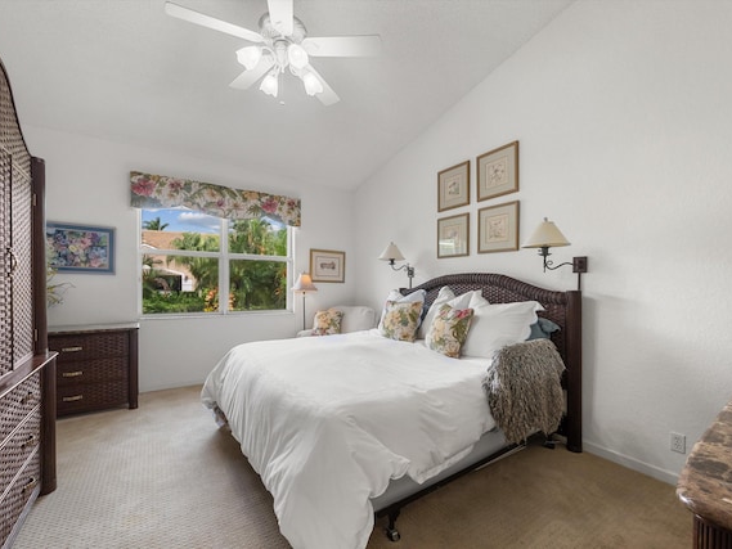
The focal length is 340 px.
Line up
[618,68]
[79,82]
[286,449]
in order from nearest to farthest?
1. [286,449]
2. [618,68]
3. [79,82]

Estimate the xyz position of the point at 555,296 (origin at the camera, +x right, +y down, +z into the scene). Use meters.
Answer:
(1.35, 0.16, 2.38)

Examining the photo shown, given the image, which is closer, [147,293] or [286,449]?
[286,449]

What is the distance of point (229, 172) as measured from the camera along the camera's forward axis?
12.9ft

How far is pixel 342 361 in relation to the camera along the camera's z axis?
2074 mm

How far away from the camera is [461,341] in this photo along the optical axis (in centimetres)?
237

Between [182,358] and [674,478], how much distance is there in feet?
13.6

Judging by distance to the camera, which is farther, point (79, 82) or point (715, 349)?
point (79, 82)

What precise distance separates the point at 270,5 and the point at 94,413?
11.2 feet

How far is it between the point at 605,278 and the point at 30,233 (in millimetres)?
3353

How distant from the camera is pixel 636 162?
2.05 meters

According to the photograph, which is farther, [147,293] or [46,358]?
[147,293]

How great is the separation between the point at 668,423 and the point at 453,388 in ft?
4.45

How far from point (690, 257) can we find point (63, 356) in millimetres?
4451

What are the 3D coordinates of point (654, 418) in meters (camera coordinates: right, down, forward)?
(1.72, 0.86, 1.97)

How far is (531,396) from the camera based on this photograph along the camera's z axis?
74.6 inches

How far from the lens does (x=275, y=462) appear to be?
4.73 ft

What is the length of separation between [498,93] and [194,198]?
3155mm

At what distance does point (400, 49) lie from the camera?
102 inches

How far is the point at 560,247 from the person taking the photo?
2.46m

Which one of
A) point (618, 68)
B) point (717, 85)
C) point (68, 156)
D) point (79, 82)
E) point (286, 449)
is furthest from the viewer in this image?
point (68, 156)

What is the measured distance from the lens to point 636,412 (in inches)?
80.5

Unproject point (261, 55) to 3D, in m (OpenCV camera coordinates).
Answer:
(-0.61, -1.30, 2.04)
